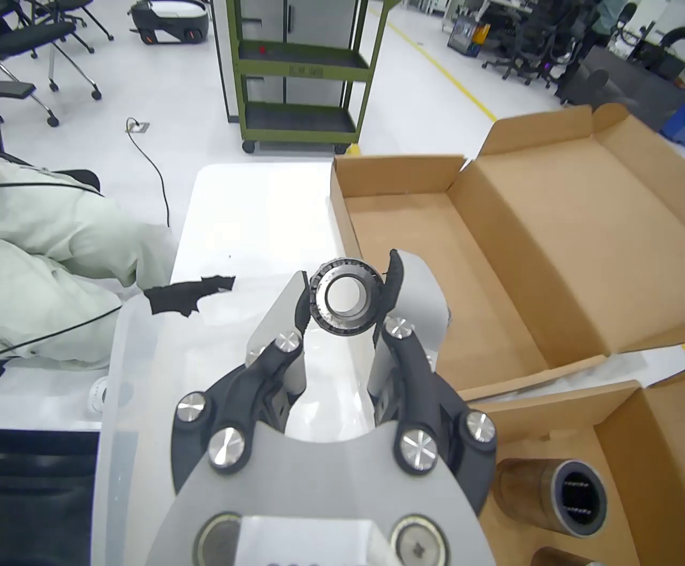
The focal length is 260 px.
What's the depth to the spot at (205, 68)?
approximately 203.8 cm
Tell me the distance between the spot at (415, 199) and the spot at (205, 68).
approximately 255.6 cm
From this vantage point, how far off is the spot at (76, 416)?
approximately 39.4 cm
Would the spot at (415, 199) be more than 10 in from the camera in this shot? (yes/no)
yes
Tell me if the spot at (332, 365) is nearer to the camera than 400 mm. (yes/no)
yes
